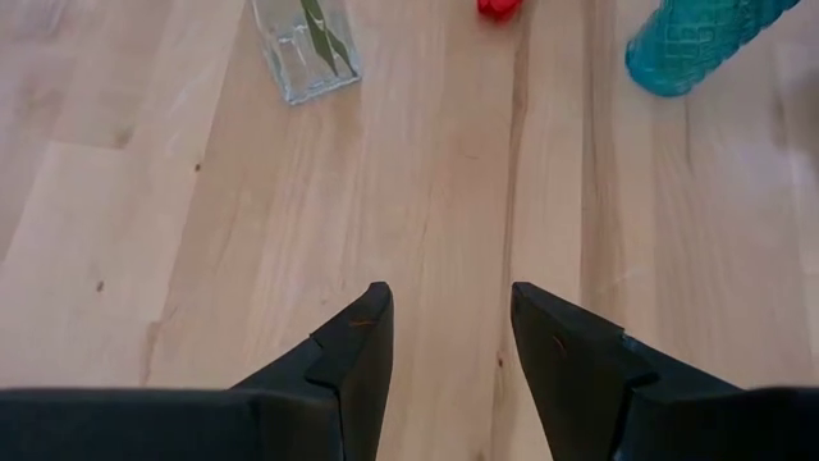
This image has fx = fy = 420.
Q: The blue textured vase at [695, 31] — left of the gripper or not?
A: No.
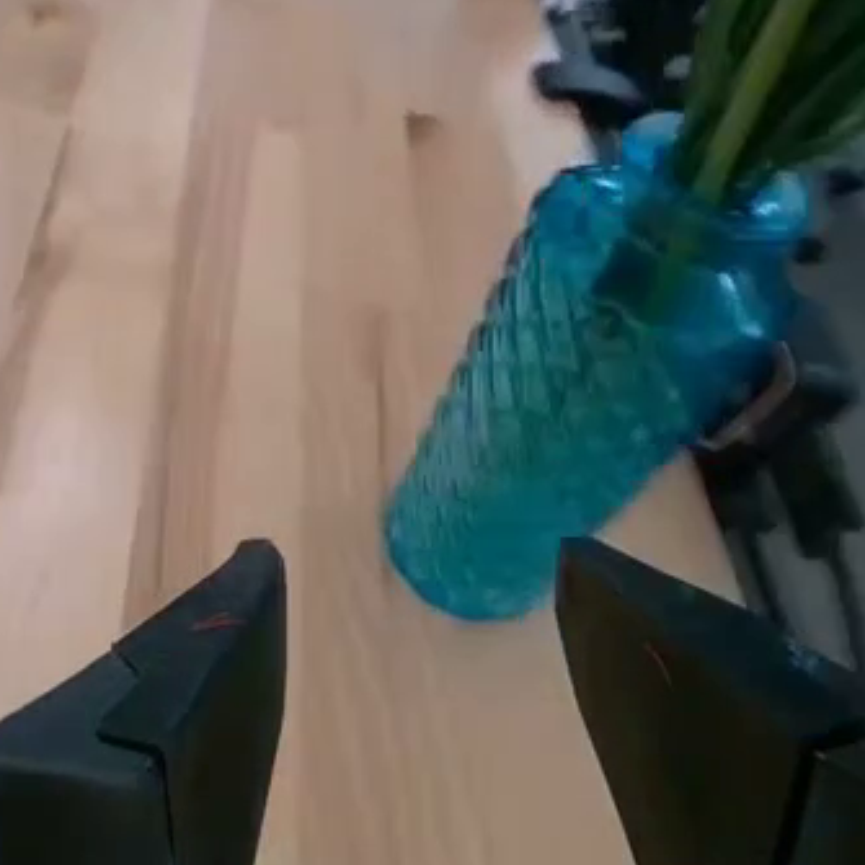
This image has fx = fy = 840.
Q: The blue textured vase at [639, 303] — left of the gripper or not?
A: No.
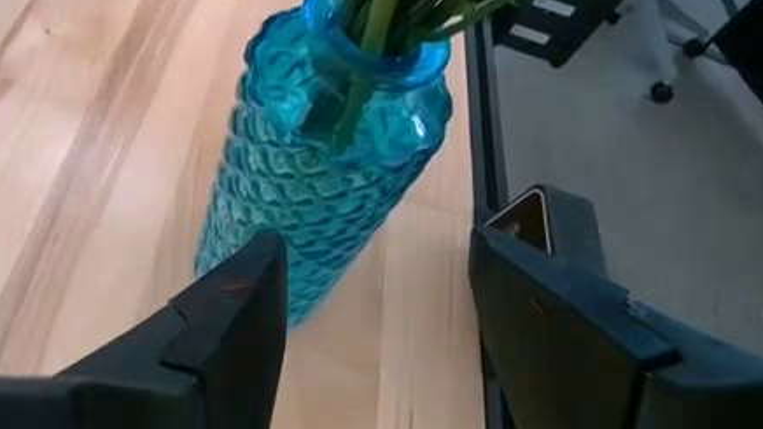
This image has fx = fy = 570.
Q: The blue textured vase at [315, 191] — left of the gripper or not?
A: Yes.
